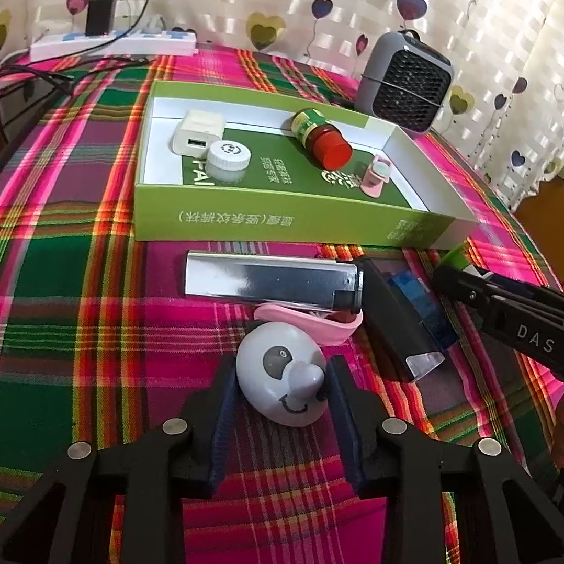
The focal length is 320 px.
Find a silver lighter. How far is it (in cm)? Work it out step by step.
Pixel: (326, 286)
Edge pixels: (185, 275), (362, 288)
Apparent size = √((362 - 185)² + (288 - 275)²) = 177 px
Physical size ≈ 7.5 cm
Distance from the camera = focal length × physical size / apparent size = 320 × 7.5 / 177 = 13.6 cm
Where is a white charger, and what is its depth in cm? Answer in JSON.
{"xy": [201, 127], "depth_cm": 19.4}
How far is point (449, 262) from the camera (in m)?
0.19
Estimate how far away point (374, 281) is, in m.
0.15
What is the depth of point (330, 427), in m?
0.12
